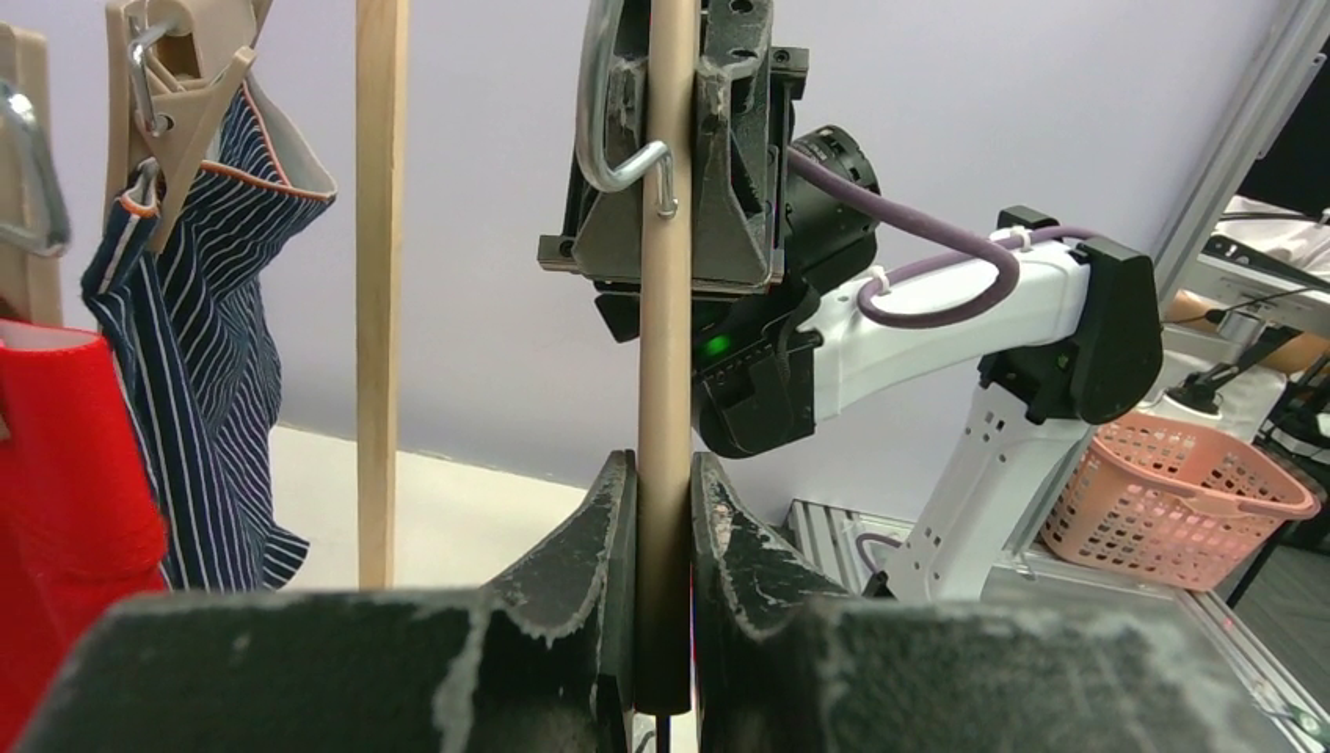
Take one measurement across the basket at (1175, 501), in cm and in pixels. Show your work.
True size ≈ 26.0 cm
Edges: (1071, 479), (1277, 528)
Size in the image = sqrt((1277 - 1071)^2 + (528 - 479)^2) = 212 px
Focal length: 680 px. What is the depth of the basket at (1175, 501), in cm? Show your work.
Distance from the camera = focal length * true size / size in the image = 680 * 26.0 / 212 = 83.4 cm
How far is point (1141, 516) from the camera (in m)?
0.849
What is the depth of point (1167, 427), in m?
0.983
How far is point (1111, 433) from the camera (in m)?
1.000
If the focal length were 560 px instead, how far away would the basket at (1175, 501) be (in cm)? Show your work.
Distance from the camera = focal length * true size / size in the image = 560 * 26.0 / 212 = 68.7 cm
